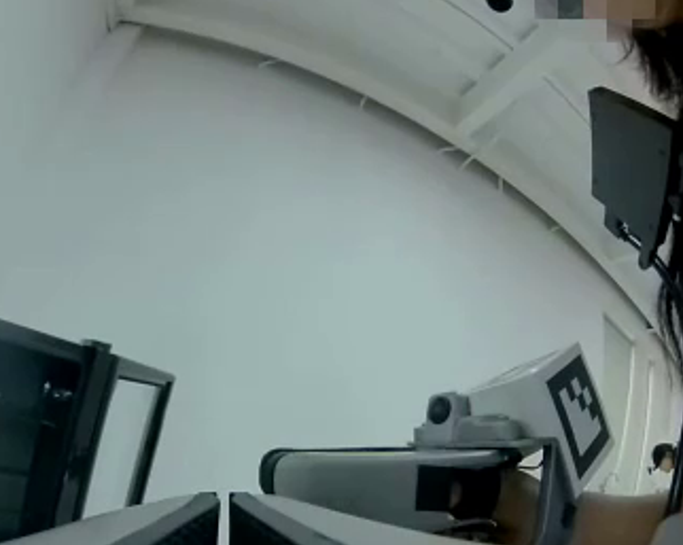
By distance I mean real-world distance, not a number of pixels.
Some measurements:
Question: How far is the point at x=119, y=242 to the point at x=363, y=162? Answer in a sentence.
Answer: The Euclidean distance from the point at x=119, y=242 to the point at x=363, y=162 measures 4.0 ft.

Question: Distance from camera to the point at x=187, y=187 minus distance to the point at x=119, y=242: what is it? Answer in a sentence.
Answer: Subtracting the depth of the point at x=119, y=242 from that of the point at x=187, y=187 gives 0.6 ft.

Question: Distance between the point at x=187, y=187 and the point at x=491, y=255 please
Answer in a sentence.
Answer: The point at x=187, y=187 and the point at x=491, y=255 are 5.6 ft apart.

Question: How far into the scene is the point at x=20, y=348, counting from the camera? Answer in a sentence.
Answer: From the lens, the point at x=20, y=348 is about 1.1 ft away.

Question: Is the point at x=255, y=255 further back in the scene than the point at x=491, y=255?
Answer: No.

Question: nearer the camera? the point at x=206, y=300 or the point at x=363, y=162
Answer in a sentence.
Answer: For the point at x=206, y=300 versus the point at x=363, y=162, closer to the camera is the point at x=206, y=300.

